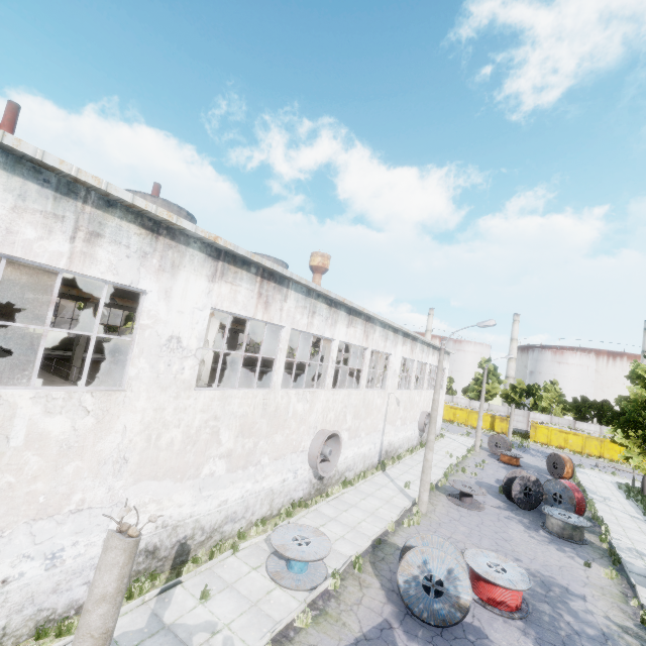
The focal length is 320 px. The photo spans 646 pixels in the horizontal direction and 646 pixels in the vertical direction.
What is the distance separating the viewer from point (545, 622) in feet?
33.5

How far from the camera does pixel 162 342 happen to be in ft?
29.4

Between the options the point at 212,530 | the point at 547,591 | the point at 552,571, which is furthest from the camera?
the point at 552,571

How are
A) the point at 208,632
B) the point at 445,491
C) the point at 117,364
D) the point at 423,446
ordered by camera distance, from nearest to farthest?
the point at 208,632 → the point at 445,491 → the point at 117,364 → the point at 423,446

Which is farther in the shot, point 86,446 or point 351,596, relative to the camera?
point 351,596

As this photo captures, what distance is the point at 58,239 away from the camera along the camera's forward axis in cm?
686

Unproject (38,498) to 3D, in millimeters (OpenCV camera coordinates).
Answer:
(-6123, 3774, 6961)

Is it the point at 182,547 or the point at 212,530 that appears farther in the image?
the point at 212,530

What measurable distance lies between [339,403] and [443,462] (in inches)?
586

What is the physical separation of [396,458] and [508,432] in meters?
27.1

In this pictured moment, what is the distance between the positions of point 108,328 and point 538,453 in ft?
159

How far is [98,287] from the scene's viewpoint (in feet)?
77.5

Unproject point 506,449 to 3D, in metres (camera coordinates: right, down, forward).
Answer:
(18.40, 12.72, 32.44)

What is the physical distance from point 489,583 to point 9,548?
13132 mm

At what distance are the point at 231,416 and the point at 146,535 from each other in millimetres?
3906

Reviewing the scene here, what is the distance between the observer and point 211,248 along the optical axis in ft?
32.9

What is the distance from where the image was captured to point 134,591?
8492 millimetres

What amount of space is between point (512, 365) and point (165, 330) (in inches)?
3464

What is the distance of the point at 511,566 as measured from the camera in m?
11.4

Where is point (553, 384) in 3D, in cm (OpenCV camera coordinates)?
(3718, 984, 5206)

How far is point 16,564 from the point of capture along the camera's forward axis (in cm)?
675

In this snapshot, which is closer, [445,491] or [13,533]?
[13,533]

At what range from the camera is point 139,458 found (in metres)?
8.71
